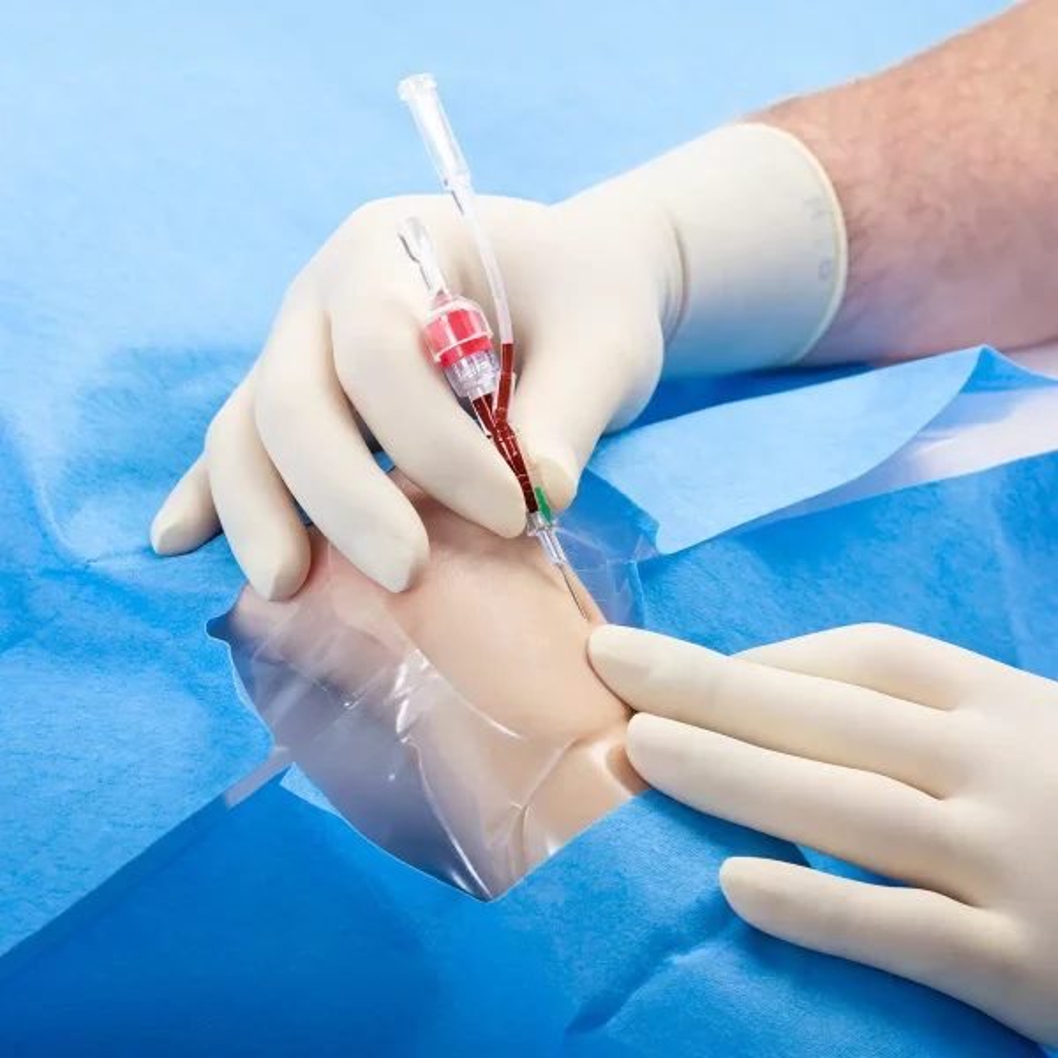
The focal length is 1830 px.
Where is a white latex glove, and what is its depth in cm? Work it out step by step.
Position in the image: (570, 327)
Edge pixels: (152, 533), (829, 189)
Size in the image = sqrt((829 - 152)^2 + (533 - 189)^2) = 759 px
Actual size ≈ 20.0 cm
Distance from the camera = focal length * actual size / size in the image = 1830 * 20.0 / 759 = 48.2 cm
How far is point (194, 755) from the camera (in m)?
0.423
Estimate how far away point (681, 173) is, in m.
0.571
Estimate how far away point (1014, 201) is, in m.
0.606
